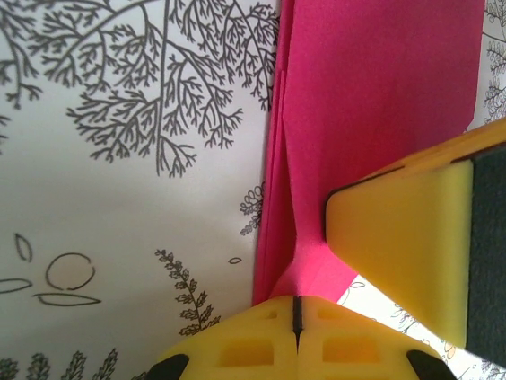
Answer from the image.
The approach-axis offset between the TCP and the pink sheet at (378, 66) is 4 cm.
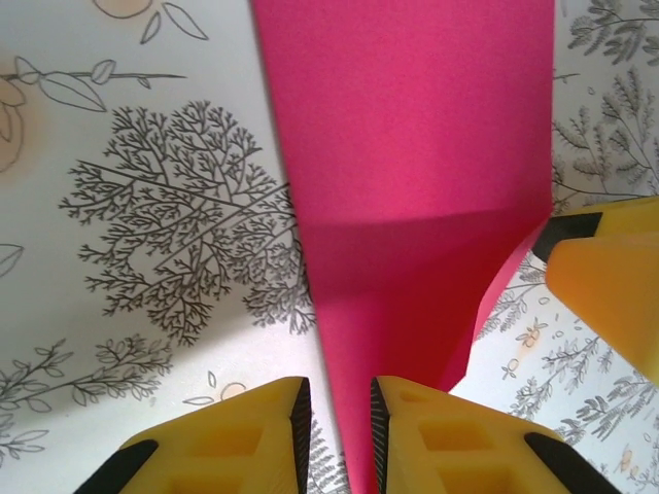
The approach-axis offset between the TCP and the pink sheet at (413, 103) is 6 cm.
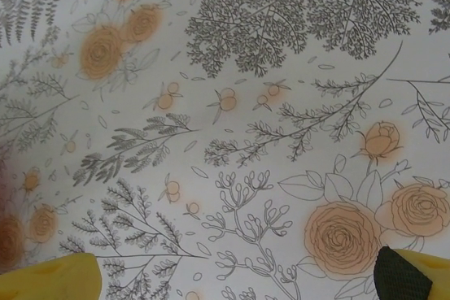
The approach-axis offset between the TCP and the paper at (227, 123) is 12 cm.
